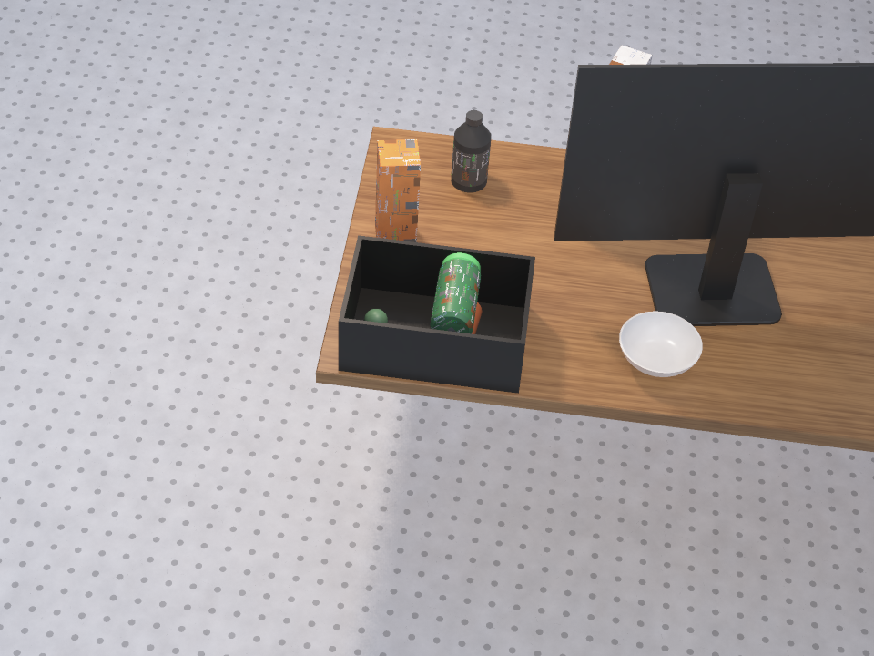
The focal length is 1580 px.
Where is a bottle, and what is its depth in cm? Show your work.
Location: (471, 154)
Opposite edges: (453, 149), (489, 152)
Size in pixels = sqrt((489 - 453)**2 + (152 - 149)**2) = 36 px
Real size ~ 6.4 cm
Depth = focal length * real size / size in pixels = 1580 * 6.4 / 36 = 280.9 cm
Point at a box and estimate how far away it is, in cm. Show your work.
Location: (397, 189)
Opposite edges: (376, 189), (418, 190)
Size in pixels = sqrt((418 - 376)**2 + (190 - 189)**2) = 42 px
Real size ~ 7.3 cm
Depth = focal length * real size / size in pixels = 1580 * 7.3 / 42 = 274.6 cm
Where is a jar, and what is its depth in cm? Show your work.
Location: (456, 294)
Opposite edges: (436, 289), (477, 295)
Size in pixels = sqrt((477 - 436)**2 + (295 - 289)**2) = 41 px
Real size ~ 6.8 cm
Depth = focal length * real size / size in pixels = 1580 * 6.8 / 41 = 262.0 cm
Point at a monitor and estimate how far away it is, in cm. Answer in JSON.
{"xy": [718, 171], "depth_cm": 256.1}
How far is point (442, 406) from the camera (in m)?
3.439
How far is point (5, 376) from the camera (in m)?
3.437
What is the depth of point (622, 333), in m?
2.642
